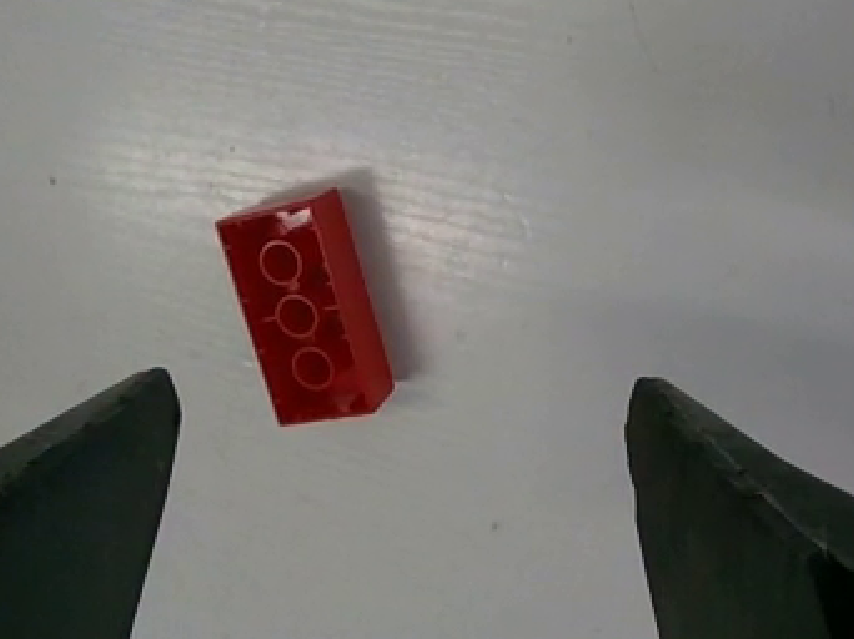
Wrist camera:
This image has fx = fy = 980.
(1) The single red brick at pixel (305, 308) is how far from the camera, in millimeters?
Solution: That's 280 mm.
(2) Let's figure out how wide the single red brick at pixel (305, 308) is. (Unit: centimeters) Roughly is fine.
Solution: It measures about 4 cm.
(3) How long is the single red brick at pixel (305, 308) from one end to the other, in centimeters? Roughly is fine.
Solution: 6 cm.
